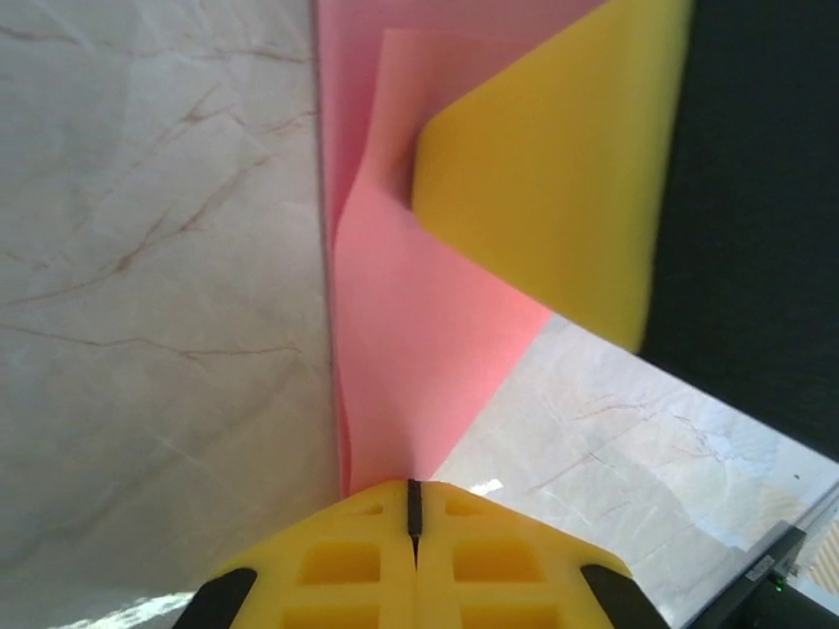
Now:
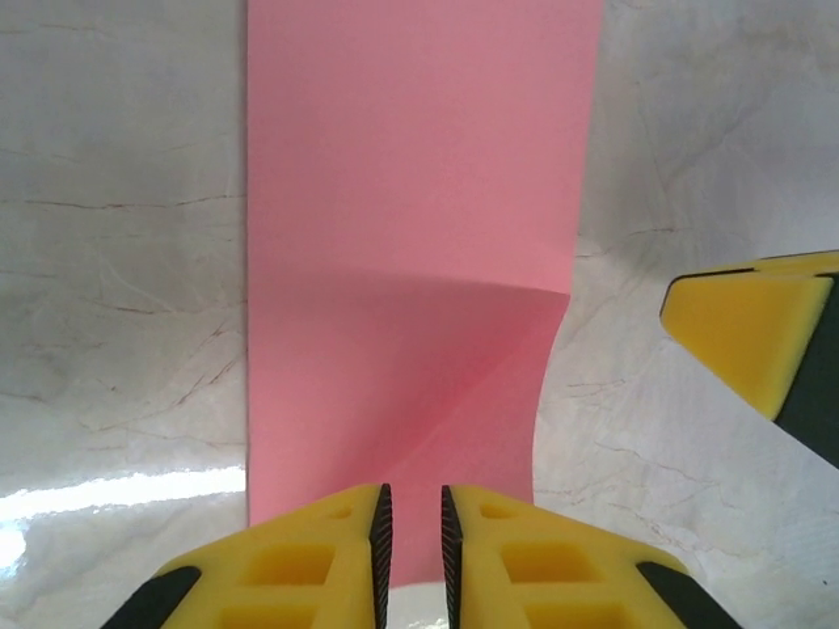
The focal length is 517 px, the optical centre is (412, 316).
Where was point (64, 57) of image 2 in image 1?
out of view
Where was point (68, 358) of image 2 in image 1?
out of view
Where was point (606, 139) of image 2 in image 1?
out of view
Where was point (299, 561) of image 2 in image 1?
on the gripper
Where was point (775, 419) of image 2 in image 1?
moved
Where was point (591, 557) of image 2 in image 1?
on the gripper
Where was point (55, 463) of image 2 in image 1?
out of view
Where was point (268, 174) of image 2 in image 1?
out of view
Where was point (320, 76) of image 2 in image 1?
out of view
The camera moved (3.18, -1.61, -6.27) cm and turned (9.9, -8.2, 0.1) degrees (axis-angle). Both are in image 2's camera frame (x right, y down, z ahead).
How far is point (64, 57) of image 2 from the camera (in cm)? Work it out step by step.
In image 1: out of view, so can't triangulate
Depth ≈ 10.1 cm
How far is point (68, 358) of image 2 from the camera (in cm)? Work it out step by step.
In image 1: out of view, so can't triangulate
Depth ≈ 11.1 cm
